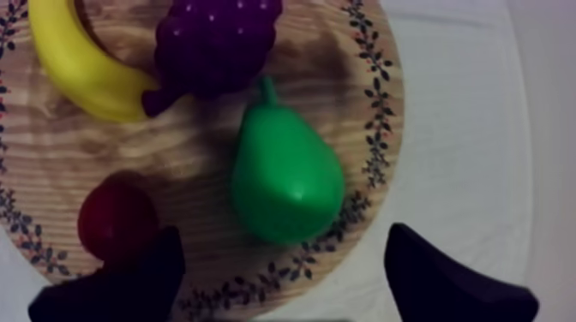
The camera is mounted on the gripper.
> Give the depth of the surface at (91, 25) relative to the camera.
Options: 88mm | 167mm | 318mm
167mm
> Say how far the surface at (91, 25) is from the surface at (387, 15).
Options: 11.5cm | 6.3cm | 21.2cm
21.2cm
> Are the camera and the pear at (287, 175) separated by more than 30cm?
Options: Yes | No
No
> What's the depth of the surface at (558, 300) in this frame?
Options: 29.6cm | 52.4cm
29.6cm
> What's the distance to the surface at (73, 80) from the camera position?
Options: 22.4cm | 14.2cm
14.2cm
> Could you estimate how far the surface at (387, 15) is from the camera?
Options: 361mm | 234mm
234mm
